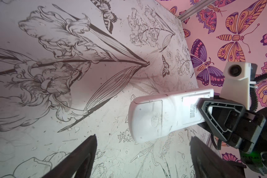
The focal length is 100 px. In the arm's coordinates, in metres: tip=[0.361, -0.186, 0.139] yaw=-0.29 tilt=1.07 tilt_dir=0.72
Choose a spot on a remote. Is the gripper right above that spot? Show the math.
Remote: at (161, 116)
Spot straight below the gripper: (89, 136)
Offset right in the picture ≈ 0.044 m
Offset up in the picture ≈ 0.026 m
Picture right, in the arm's axes = (cos(yaw), sin(yaw)) = (cos(-0.29), sin(-0.29)) = (0.958, -0.286)
Picture up, in the arm's axes = (-sin(yaw), cos(yaw)) = (0.286, 0.958)
Move = offset right × picture right + offset up × picture up = 0.044 × (0.958, -0.286) + 0.026 × (0.286, 0.958) = (0.050, 0.012) m
New position = tip + move = (0.361, -0.186) + (0.050, 0.012) = (0.411, -0.174) m
Length of the move = √(0.050² + 0.012²) = 0.051 m
Lined up (within 0.02 m)? 0.051 ≥ 0.02, so no
